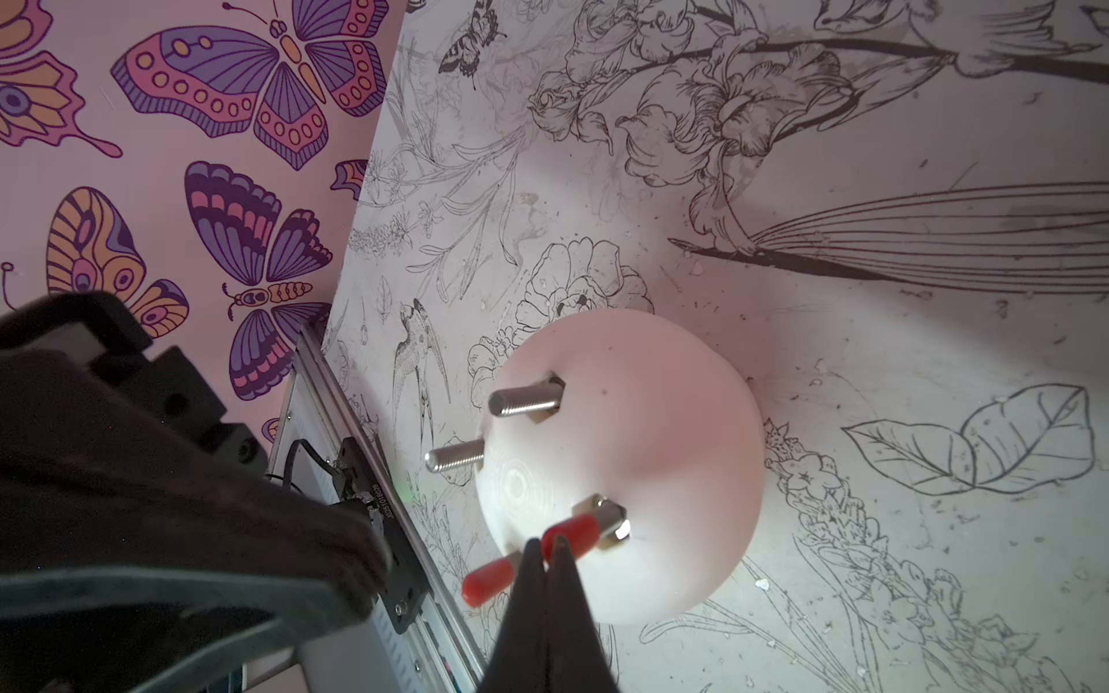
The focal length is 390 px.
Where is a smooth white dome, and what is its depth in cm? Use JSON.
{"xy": [659, 431], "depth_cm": 11.9}
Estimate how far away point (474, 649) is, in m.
0.32
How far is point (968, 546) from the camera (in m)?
0.14
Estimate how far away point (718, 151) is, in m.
0.20
